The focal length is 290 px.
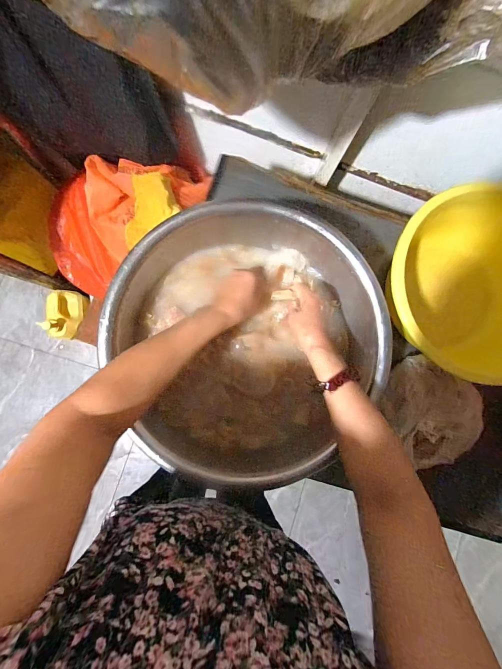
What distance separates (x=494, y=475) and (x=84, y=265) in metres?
1.25

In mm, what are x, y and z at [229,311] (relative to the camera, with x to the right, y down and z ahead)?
(-32, -34, 430)

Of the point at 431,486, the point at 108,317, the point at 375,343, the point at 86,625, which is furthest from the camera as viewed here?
the point at 431,486

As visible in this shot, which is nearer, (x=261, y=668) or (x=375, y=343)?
(x=261, y=668)

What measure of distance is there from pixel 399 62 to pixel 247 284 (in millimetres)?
320

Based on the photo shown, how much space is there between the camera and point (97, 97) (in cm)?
68.9

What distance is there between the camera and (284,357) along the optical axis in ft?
1.70

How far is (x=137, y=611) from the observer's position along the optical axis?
20.0cm

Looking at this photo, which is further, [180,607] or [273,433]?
[273,433]

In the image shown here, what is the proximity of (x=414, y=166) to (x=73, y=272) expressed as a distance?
1.06 metres

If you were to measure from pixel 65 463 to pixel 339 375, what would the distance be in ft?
1.09

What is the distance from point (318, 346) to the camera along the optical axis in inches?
17.52

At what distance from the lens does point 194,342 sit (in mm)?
392

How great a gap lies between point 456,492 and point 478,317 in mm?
452

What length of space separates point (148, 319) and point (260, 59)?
375mm

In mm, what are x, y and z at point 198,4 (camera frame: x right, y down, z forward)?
(-37, -236, 206)

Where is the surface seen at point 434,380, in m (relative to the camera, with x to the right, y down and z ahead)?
(0.358, 0.090, 0.564)

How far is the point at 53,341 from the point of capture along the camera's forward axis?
1.35 m

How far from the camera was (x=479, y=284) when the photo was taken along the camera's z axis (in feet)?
2.04

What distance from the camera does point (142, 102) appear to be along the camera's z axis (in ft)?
2.31

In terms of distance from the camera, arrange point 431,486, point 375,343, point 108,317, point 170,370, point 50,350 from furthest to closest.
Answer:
point 50,350 → point 431,486 → point 375,343 → point 108,317 → point 170,370

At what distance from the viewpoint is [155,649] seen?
178 mm

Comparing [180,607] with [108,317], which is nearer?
[180,607]
